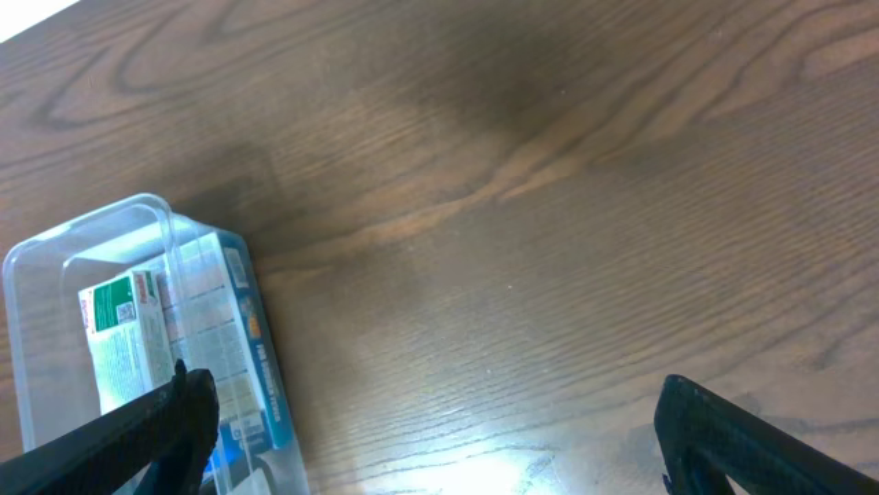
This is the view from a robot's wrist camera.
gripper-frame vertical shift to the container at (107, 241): 5.7 centimeters down
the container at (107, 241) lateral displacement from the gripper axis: 23.6 centimeters left
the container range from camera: 31.6 centimeters
